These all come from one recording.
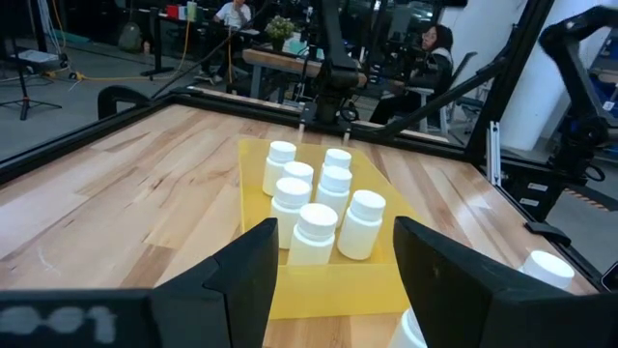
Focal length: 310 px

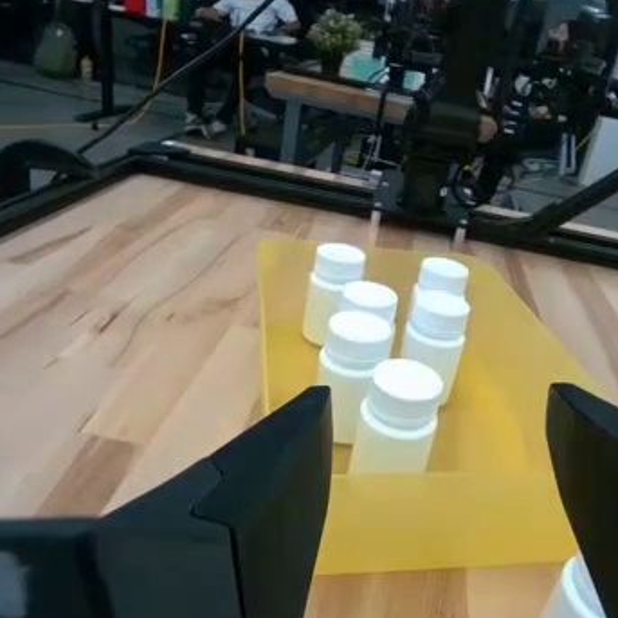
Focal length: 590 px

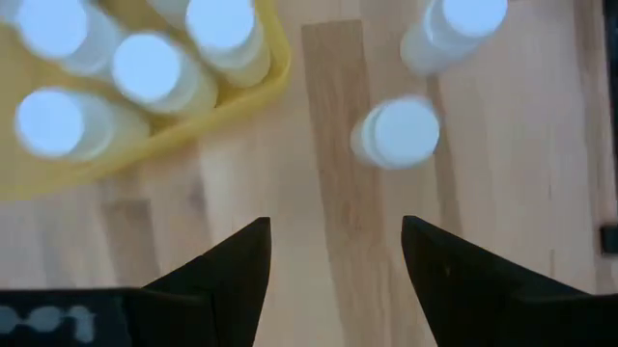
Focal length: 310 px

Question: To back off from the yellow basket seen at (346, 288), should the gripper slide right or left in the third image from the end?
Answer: left

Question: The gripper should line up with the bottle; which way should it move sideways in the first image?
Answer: right

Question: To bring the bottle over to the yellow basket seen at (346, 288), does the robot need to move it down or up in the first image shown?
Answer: down

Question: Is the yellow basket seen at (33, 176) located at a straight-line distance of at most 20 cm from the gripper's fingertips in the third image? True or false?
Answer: false

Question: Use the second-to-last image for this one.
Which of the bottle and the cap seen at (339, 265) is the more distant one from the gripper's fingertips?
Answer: the cap

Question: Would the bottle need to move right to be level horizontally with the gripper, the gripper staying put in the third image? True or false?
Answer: true

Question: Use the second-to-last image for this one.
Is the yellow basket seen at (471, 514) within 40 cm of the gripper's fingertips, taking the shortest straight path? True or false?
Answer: true

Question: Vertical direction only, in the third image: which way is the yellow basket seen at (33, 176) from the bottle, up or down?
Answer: down

